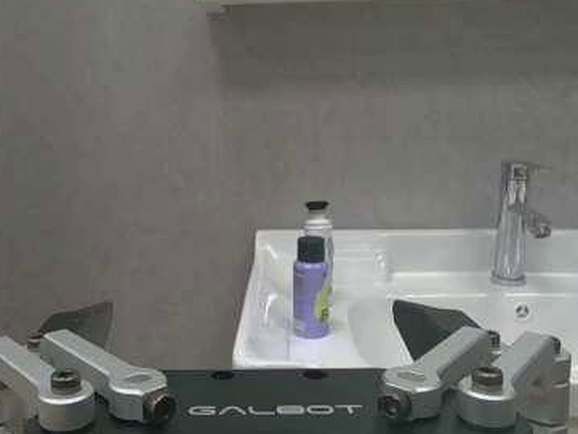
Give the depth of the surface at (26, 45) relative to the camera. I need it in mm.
1016 mm
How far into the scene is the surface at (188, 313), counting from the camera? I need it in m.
1.113 m
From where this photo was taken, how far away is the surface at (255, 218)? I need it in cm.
107.8 cm
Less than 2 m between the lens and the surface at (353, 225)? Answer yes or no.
yes
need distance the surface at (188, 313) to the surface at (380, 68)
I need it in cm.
53.2 cm
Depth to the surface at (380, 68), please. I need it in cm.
102.8 cm
